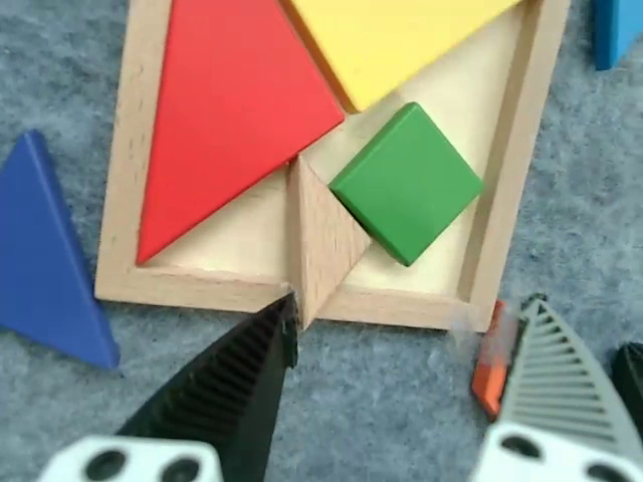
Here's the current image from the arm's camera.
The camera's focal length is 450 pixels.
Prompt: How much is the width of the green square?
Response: 3.6 cm

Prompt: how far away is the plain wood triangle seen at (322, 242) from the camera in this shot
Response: 13.1 cm

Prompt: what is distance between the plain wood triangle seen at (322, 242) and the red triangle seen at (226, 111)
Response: 4.4 cm

